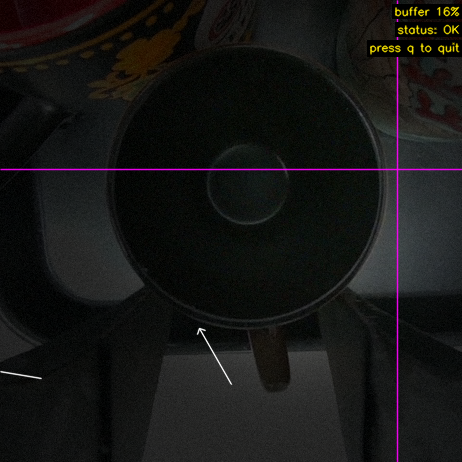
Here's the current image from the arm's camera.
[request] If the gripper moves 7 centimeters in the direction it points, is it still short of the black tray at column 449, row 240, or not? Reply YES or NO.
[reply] NO.
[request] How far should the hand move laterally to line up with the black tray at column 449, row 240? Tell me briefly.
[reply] Something like 9.3 centimeters to the right.
